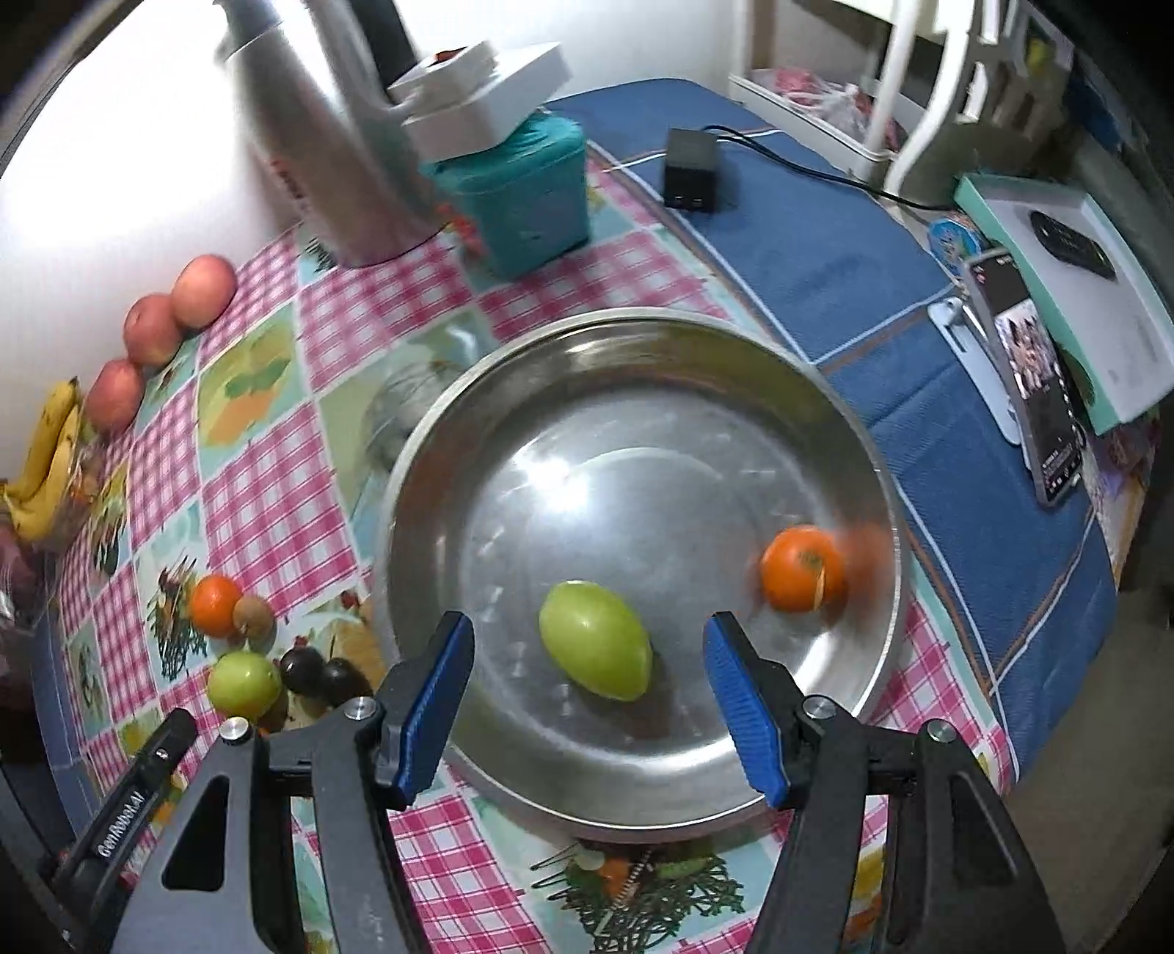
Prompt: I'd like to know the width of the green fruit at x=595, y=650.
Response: ~37mm

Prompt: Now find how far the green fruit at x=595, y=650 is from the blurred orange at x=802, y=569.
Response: ~88mm

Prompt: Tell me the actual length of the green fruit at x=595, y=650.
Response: ~55mm

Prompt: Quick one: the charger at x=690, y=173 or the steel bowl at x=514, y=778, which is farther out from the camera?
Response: the charger

